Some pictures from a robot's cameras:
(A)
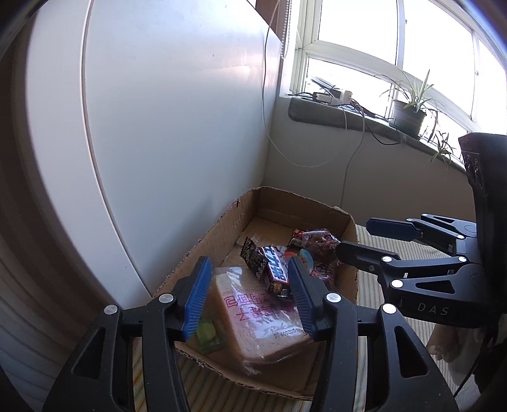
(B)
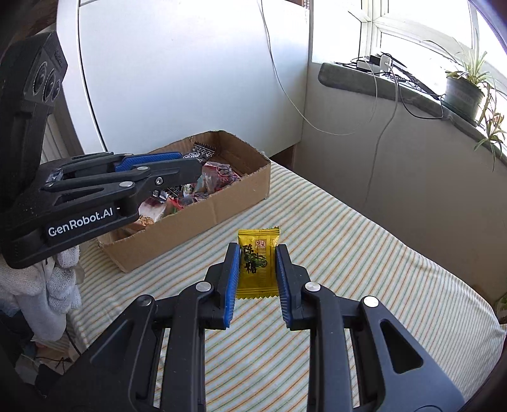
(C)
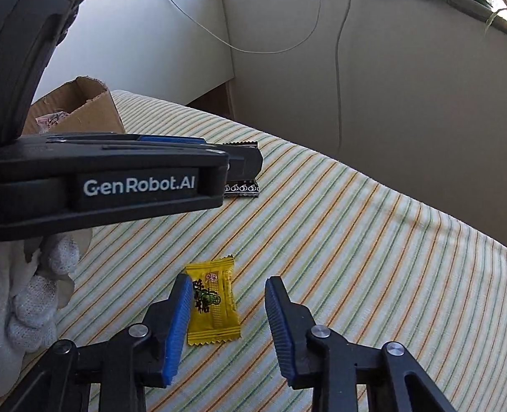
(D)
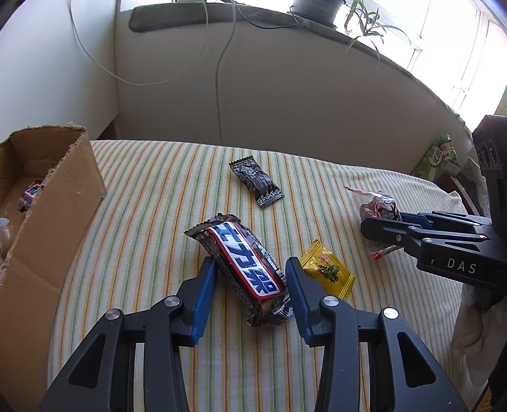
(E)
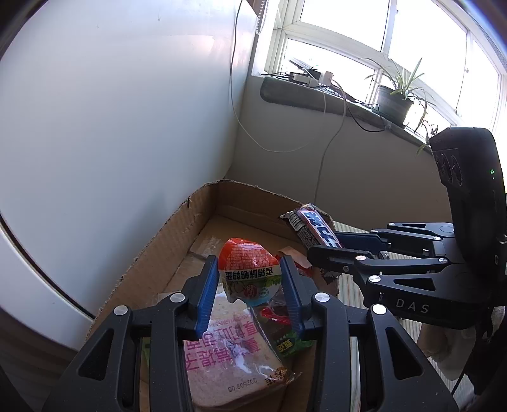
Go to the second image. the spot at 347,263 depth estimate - 22.2cm
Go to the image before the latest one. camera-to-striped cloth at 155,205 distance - 15.3cm
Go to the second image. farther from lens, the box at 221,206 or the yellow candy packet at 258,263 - the box
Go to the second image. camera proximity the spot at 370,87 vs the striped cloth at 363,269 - the striped cloth at 363,269
